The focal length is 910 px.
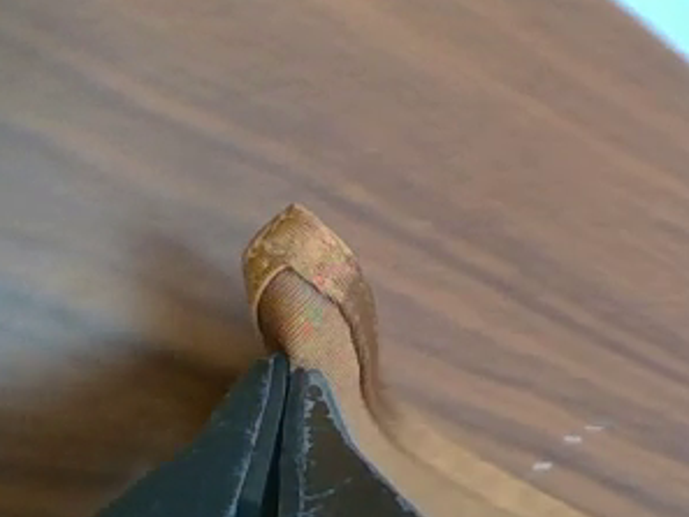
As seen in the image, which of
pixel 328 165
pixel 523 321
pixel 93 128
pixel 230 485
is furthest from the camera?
pixel 523 321

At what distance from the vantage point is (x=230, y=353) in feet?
0.583

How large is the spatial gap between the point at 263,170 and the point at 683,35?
0.526 feet

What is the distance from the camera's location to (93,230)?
0.537 feet

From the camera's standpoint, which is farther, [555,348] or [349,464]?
[555,348]

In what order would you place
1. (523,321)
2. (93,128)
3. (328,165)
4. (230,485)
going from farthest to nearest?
1. (523,321)
2. (328,165)
3. (93,128)
4. (230,485)

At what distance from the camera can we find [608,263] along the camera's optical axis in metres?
0.246

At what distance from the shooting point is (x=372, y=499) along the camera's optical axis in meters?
0.093

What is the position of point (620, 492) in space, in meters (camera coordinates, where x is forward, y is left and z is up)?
(0.240, -0.073, -0.062)

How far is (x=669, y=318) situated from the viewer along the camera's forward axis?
25.9cm

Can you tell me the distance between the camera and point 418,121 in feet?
0.693

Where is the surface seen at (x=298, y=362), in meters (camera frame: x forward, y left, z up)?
(0.156, 0.008, -0.018)

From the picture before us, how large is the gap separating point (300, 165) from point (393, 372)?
1.95 inches

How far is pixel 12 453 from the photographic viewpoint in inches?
5.99

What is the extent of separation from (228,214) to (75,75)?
0.039 m

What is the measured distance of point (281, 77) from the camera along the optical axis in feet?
0.624

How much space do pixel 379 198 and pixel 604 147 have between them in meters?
0.081

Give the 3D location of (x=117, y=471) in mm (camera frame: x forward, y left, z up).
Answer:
(162, 41, -38)

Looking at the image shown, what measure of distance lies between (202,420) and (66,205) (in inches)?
1.89

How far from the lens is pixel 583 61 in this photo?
0.248 metres

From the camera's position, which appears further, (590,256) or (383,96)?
(590,256)

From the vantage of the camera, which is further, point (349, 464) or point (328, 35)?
point (328, 35)

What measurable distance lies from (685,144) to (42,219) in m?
0.194
